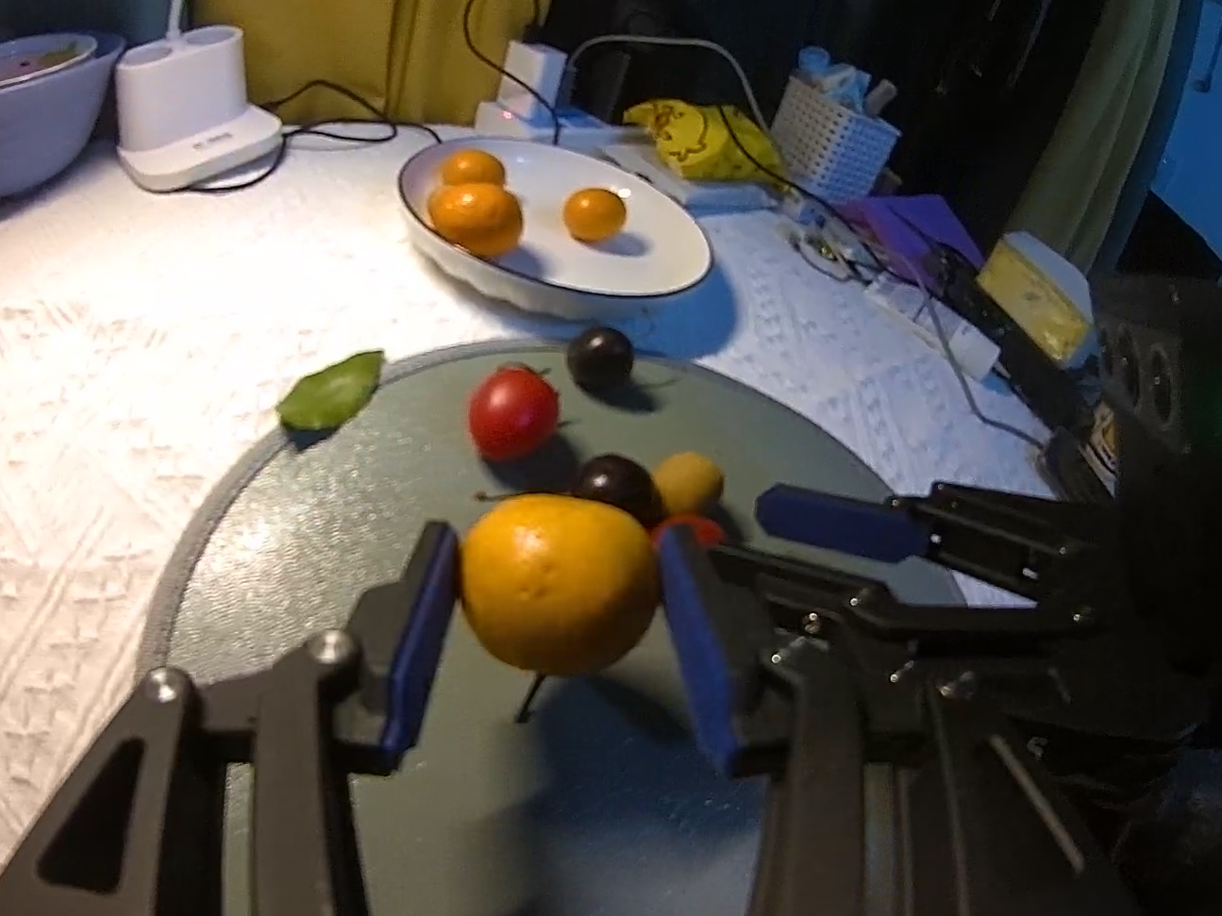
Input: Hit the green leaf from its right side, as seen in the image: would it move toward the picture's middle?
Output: No.
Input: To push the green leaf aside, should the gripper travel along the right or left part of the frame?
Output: Left.
